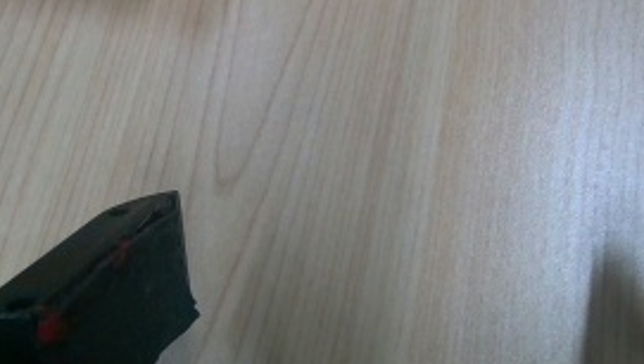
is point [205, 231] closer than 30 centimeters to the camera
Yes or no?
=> yes
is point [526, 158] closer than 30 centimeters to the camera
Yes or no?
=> yes
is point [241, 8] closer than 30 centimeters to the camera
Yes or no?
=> yes
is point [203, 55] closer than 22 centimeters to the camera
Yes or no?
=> yes
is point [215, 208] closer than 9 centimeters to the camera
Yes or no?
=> no
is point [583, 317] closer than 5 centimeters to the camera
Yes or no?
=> no
